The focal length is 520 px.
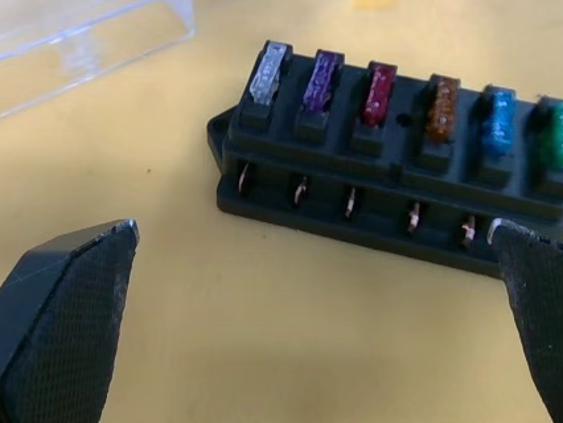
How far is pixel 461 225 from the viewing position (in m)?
0.144

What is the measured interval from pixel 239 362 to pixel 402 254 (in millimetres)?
56

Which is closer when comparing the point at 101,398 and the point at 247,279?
the point at 101,398

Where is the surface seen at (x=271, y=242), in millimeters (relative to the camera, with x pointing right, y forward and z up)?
(-3, 152, -9)

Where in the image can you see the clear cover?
[41,29]

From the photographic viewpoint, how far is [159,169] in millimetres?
161

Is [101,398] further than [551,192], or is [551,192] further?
[551,192]

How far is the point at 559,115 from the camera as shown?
0.450 ft

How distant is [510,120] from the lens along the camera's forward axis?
13.8cm

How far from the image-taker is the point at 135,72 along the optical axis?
0.591 ft

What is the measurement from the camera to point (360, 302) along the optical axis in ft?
0.470

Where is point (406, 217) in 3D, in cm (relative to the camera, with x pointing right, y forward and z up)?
(3.5, 14.7, -0.2)

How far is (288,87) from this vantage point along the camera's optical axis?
147 mm

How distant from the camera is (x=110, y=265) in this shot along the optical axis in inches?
3.41

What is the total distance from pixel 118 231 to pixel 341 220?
0.072 meters

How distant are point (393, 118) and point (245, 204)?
0.048 m

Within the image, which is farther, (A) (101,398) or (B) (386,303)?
(B) (386,303)

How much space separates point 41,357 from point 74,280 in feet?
0.041
